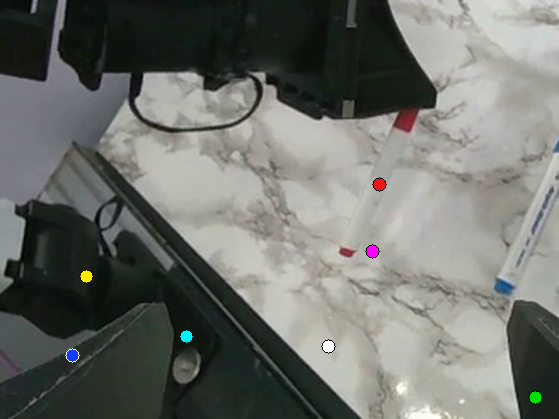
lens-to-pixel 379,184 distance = 0.479 metres
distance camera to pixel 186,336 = 0.568 metres
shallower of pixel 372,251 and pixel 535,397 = pixel 535,397
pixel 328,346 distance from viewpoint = 0.471 metres
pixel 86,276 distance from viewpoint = 0.523 metres
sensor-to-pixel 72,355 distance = 0.115 metres
